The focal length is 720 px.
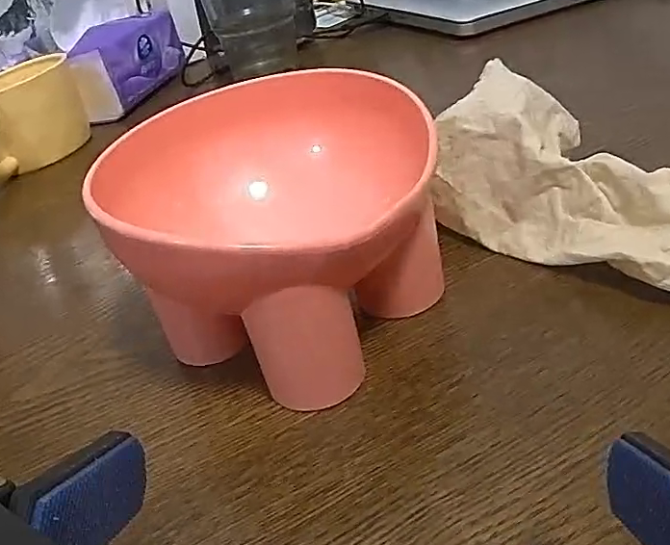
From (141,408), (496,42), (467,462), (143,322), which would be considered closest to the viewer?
(467,462)

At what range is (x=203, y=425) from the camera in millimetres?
260

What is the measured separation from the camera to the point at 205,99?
0.31 meters

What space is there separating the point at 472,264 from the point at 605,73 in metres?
0.25

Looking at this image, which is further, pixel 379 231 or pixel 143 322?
pixel 143 322

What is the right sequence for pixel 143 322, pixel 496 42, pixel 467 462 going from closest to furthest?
pixel 467 462
pixel 143 322
pixel 496 42

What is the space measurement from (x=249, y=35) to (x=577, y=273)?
391mm

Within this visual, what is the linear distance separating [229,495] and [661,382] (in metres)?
0.15

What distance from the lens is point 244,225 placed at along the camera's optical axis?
11.71 inches

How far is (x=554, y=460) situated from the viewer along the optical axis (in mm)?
211

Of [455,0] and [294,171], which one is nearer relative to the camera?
[294,171]

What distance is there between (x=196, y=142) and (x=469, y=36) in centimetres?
37.3

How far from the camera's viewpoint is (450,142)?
312 mm

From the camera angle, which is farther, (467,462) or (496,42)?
(496,42)

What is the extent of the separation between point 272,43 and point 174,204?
340 millimetres

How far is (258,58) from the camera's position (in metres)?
0.59

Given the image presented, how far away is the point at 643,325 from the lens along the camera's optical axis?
253 millimetres

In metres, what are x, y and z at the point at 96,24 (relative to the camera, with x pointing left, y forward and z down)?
(0.227, 0.622, -0.231)

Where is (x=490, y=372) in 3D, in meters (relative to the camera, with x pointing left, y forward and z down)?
(-0.056, 0.252, 0.036)

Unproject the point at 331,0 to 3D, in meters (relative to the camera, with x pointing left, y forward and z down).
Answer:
(0.006, 0.761, -0.303)

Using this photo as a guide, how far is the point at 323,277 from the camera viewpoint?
0.742 feet

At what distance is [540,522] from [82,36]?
22.43 inches

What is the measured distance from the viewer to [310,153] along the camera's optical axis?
0.30 m
